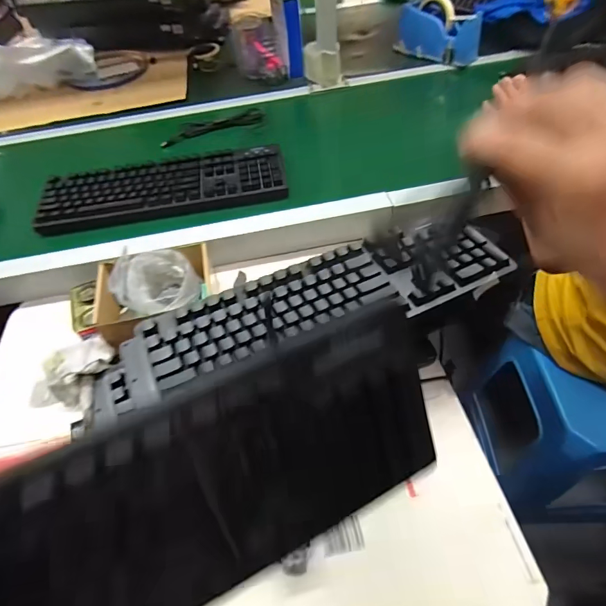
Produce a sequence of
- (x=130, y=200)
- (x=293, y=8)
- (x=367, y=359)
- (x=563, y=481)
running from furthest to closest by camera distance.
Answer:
(x=293, y=8)
(x=563, y=481)
(x=130, y=200)
(x=367, y=359)

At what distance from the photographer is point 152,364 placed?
0.422 metres

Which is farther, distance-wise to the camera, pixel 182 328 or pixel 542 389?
pixel 542 389

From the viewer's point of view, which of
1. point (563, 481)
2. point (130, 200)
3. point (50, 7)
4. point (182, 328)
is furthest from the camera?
point (50, 7)

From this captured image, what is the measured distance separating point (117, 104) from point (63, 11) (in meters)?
0.560

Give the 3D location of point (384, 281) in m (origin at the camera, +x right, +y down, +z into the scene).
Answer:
(0.097, -0.026, 0.479)

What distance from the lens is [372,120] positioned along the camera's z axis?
1.049 m

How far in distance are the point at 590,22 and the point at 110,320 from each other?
3.951 feet

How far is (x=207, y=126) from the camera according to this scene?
85.0 cm

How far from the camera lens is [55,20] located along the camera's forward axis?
4.005 feet

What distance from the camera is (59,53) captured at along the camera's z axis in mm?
1064

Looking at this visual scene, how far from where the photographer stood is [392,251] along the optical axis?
19.93 inches

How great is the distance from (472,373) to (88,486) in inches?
44.93

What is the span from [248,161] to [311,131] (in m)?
0.408

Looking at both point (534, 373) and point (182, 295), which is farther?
point (534, 373)

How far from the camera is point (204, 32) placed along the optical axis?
3.718ft

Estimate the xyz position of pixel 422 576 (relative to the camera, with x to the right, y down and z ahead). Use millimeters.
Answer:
(122, 279, 413)

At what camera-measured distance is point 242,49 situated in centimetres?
94.9

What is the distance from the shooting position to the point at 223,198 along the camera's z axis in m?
0.699

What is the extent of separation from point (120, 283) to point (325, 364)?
42.1 centimetres

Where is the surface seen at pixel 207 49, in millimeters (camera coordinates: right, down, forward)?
(-272, -720, 1129)

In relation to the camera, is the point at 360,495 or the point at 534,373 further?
the point at 534,373

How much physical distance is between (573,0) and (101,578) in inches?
41.83
